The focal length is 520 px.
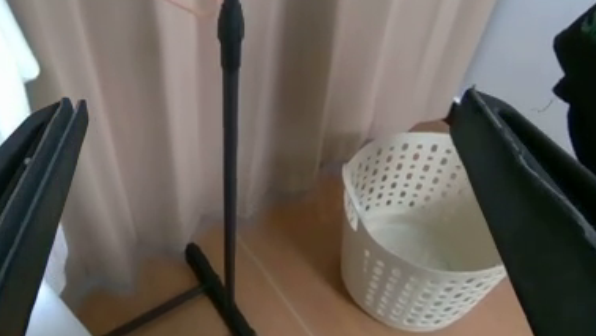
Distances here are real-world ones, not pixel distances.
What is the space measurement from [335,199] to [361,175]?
10.77 inches

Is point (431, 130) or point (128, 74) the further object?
point (431, 130)

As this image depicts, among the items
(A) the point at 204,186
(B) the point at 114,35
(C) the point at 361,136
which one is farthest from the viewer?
(C) the point at 361,136

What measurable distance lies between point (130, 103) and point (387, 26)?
0.634m

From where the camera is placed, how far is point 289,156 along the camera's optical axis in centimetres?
136.3

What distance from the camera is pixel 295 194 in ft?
4.907

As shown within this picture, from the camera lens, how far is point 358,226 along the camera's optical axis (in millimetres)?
1036

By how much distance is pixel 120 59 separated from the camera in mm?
843

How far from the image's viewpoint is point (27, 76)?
685 millimetres

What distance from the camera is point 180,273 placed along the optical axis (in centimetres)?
129.7

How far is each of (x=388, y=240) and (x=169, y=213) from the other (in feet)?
1.933

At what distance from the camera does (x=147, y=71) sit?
0.863 metres

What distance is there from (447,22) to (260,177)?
63.3 cm

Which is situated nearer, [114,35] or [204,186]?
[114,35]

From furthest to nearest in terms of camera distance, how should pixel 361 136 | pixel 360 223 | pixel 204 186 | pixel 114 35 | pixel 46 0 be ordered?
1. pixel 361 136
2. pixel 204 186
3. pixel 360 223
4. pixel 114 35
5. pixel 46 0

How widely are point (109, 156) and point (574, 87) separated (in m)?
0.779

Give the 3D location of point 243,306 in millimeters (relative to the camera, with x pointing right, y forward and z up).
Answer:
(-134, 1259, -333)

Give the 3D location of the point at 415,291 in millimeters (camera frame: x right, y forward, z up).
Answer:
(228, 1074, -242)

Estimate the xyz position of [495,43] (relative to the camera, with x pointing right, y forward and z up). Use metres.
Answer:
(0.549, 1.502, 0.352)

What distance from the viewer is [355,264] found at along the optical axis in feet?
3.749

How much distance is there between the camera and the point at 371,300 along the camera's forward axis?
1.185 m

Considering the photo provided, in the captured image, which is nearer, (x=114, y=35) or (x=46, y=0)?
(x=46, y=0)

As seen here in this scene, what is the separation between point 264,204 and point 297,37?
55.0 centimetres
